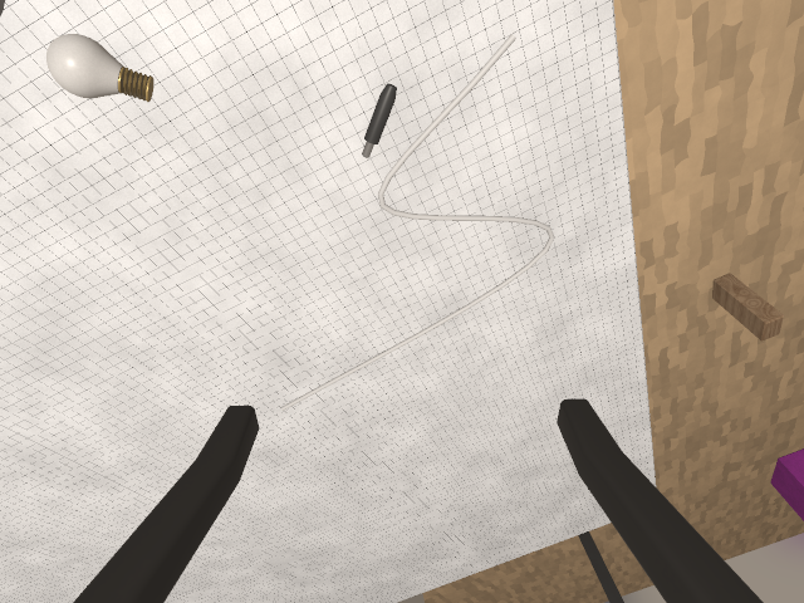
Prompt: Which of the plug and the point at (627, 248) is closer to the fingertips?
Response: Checking the point at (627, 248) against the plug, the one nearer my gripper is the plug.

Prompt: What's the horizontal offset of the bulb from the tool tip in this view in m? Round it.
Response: Seen from the wrist camera, the bulb is offset from the fingertips by 0.15 m left.

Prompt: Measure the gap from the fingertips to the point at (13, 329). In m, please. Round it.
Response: From the fingertips, the distance to the point at (13, 329) comes to 0.37 m.

